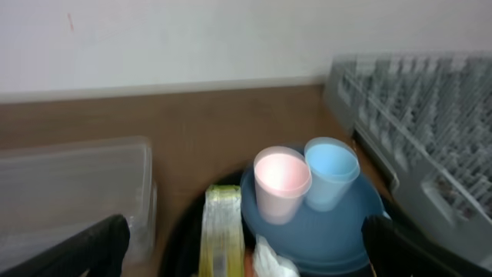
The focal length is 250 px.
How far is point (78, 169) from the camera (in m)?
0.350
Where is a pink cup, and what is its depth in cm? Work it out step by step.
Location: (282, 173)
Opposite edges: (280, 146), (285, 222)
Span in the image = sqrt((285 - 280)^2 + (222 - 146)^2) = 76 px
Real span ≈ 11.1 cm
Distance = focal length * real span / span in the image = 250 * 11.1 / 76 = 36.5 cm
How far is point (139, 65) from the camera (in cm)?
57.8
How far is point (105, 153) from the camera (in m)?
0.342
